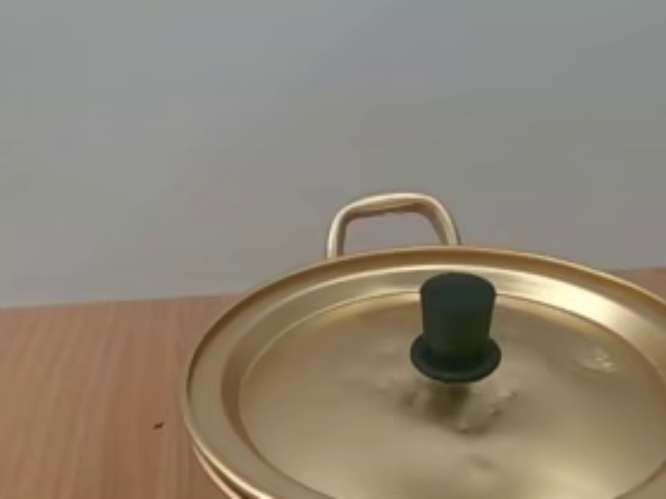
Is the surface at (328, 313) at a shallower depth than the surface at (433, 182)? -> yes
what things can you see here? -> a lidded pot, a wooden table and a plain wall
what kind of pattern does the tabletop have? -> it has a brown wood grain pattern.
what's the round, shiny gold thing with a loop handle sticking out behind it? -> it's a metal cooking pot with its lid on.
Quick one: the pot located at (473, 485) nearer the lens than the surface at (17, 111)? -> yes
